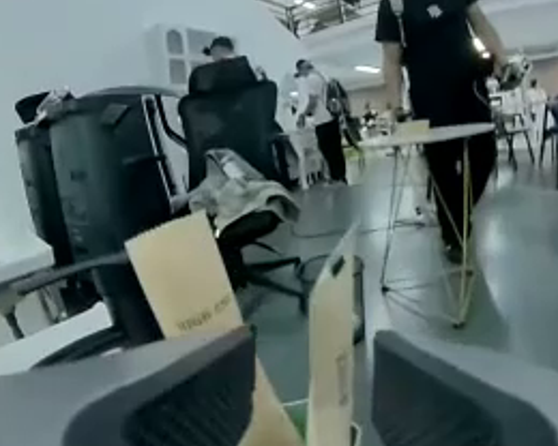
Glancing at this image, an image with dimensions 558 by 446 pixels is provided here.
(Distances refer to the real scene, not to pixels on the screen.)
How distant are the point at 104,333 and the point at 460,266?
1541mm

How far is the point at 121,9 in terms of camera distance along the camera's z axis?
2319 millimetres

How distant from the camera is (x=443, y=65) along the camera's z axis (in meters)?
1.243

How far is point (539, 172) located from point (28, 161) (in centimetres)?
424.5

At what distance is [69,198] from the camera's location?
55.51 inches

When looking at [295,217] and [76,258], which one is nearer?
[295,217]

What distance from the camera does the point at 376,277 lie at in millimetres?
1514

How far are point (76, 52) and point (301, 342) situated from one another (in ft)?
8.430

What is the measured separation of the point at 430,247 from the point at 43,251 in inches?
69.01

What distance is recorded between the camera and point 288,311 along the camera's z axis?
1357 mm

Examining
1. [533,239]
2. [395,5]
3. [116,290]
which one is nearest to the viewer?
[116,290]

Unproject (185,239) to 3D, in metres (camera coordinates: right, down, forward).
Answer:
(-0.044, 0.008, 0.154)

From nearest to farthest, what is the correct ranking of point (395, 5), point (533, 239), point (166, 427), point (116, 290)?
point (166, 427), point (116, 290), point (395, 5), point (533, 239)

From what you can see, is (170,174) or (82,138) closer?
(82,138)

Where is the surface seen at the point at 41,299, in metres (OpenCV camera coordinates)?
(-1.219, 0.422, 1.507)

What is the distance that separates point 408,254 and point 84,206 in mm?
1619

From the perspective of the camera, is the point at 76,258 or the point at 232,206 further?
the point at 76,258

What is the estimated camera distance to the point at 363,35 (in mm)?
5116

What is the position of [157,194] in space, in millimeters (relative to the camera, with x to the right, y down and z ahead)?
(-556, -123, 1449)

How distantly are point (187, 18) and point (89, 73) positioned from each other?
4.083 feet

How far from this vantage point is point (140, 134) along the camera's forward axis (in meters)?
1.395

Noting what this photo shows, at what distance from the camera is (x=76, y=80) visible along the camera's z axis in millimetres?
2148

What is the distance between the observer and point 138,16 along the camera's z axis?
2454 millimetres
